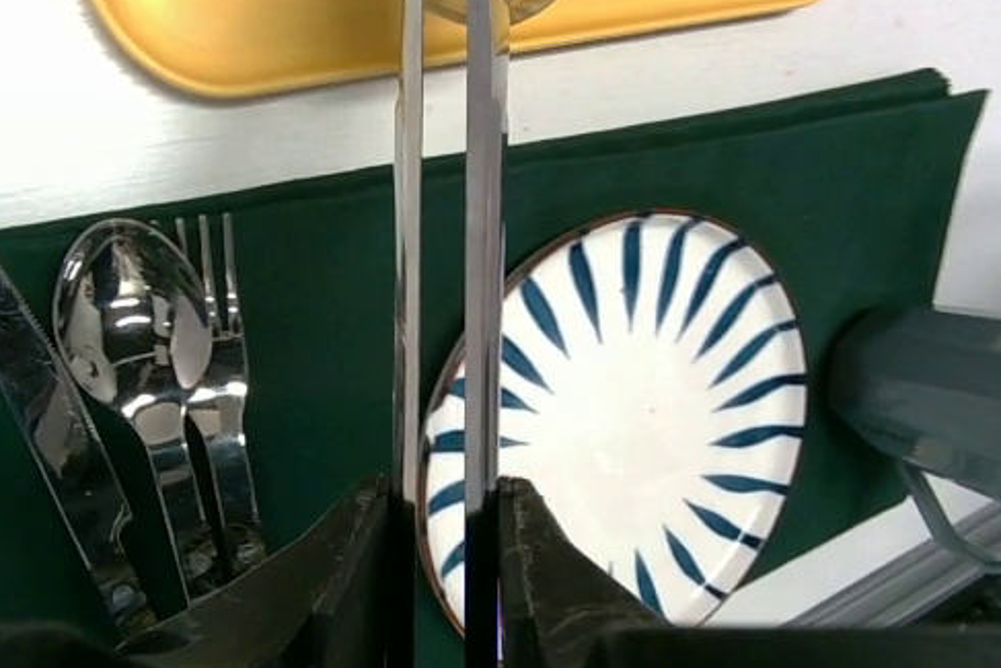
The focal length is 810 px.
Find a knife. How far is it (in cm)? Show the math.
Location: (19, 397)
Endpoints: (10, 405), (71, 376)
Span in the image = √((71 − 10)² + (405 − 376)²) = 68 px
Physical span ≈ 1.8 cm
Distance from the camera = focal length × physical span / span in the image = 810 × 1.8 / 68 = 21.4 cm
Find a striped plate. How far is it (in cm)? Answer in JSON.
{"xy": [625, 418], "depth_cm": 34.1}
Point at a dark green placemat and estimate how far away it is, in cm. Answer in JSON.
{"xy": [327, 294], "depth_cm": 26.1}
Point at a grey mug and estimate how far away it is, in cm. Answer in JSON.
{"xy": [985, 407], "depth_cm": 33.3}
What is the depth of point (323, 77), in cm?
24.9
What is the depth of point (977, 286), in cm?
47.4
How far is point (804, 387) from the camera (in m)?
0.38
